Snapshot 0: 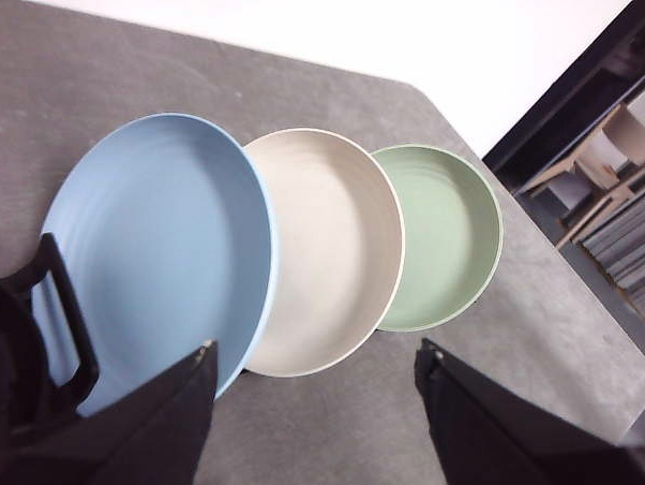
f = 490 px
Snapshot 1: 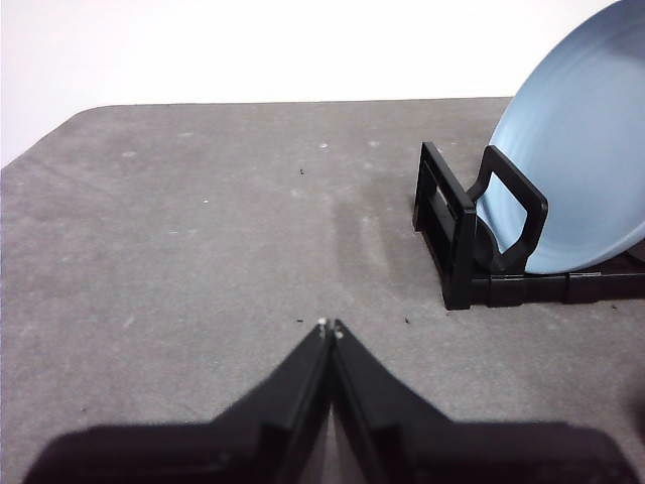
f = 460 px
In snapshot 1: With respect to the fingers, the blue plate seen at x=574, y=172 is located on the right.
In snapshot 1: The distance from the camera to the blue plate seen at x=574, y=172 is 34.6 centimetres.
